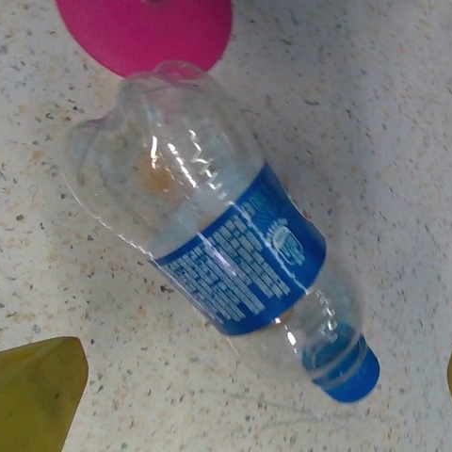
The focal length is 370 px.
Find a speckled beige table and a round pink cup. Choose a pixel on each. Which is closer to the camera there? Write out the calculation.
Speckled beige table: pixel (449, 142), depth ~ 23.3 cm
Round pink cup: pixel (148, 33), depth ~ 15.7 cm
Comparison: 15.7 < 23.3
Answer: round pink cup
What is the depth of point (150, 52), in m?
0.16
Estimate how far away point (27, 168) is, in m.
0.14
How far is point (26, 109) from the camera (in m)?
0.14
